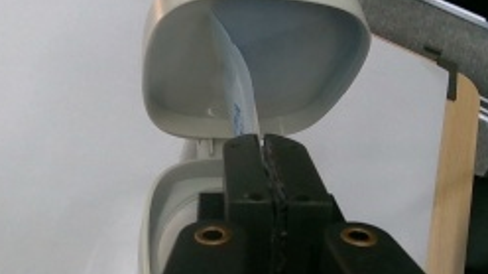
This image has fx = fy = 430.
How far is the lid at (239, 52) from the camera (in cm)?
14.1
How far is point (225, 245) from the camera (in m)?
0.077
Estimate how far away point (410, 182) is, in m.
0.331
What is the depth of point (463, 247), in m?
0.322
